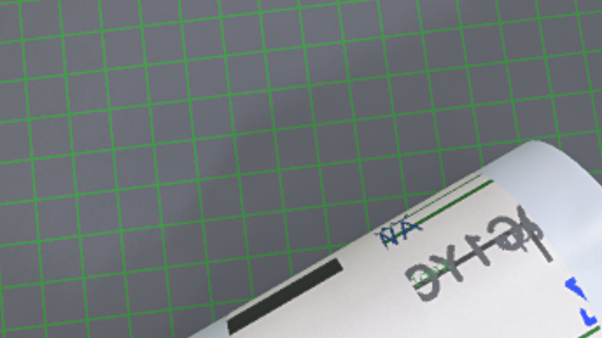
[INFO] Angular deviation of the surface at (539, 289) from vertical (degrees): 86°
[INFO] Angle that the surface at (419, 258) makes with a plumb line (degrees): 45°
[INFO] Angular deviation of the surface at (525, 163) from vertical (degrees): 24°
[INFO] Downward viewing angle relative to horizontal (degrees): 88°
